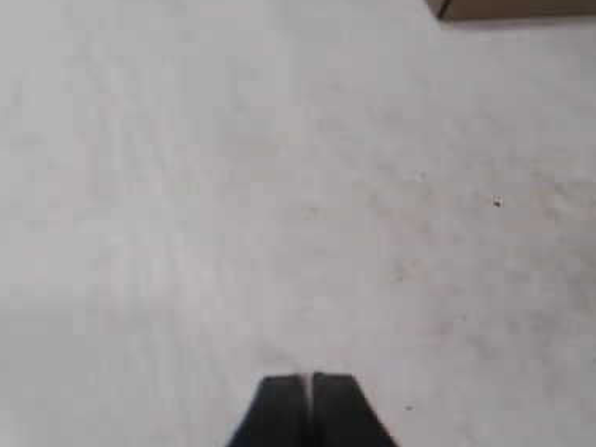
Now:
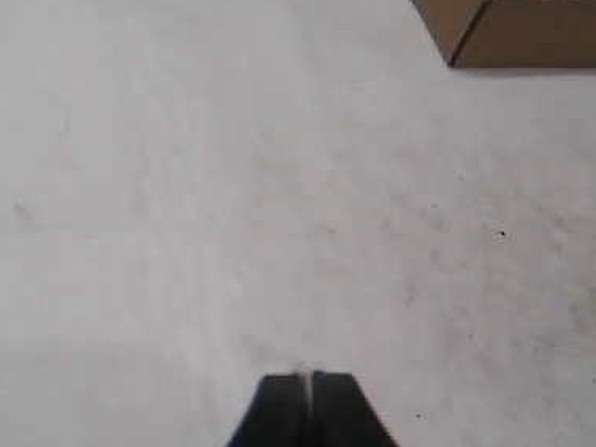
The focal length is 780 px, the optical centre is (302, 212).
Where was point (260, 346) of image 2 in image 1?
[241, 340]
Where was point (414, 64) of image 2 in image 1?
[400, 18]
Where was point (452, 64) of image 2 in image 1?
[440, 16]
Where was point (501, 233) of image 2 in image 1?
[496, 204]
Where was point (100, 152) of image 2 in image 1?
[56, 130]
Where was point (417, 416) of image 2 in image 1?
[409, 409]
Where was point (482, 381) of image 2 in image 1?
[478, 367]
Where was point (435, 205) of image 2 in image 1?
[424, 175]
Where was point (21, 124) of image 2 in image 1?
out of view
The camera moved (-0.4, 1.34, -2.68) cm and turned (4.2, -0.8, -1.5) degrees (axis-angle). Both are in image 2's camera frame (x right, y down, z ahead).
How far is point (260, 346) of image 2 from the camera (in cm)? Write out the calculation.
Same point in image 1: (241, 340)
Lens distortion: small
Without the rotation = (241, 340) rotated by (-4.2, 0.8, 1.5) degrees = (247, 398)
Disparity in y = 398 - 346 = 52 px
Pixels from centre = 398 - 212 = 186 px
Depth = (focal length * move down - pixels from centre * move ahead) / disparity = (780 * 1.34 - 186 * (-2.68)) / 52 = (1045.2 - (-498.48)) / 52 = 1543.68 / 52 = 29.7 cm
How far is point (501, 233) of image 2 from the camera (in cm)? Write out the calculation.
Same point in image 1: (496, 204)
Lens distortion: small
Without the rotation = (496, 204) rotated by (-4.2, 0.8, 1.5) degrees = (507, 267)
Disparity in y = 267 - 233 = 34 px
Pixels from centre = 267 - 212 = 55 px
Depth = (focal length * move down - pixels from centre * move ahead) / disparity = (780 * 1.34 - 55 * (-2.68)) / 34 = (1045.2 - (-147.4)) / 34 = 1192.6 / 34 = 35.1 cm
